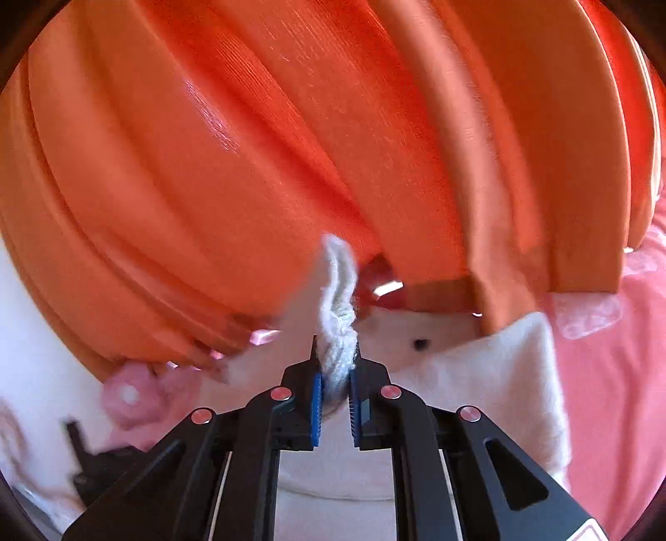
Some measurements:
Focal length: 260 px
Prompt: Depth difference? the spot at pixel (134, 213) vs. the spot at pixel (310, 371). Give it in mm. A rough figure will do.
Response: Around 156 millimetres

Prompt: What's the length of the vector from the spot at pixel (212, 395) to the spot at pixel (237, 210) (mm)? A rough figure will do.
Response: Around 342 millimetres

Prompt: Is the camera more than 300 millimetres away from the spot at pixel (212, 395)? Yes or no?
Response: Yes

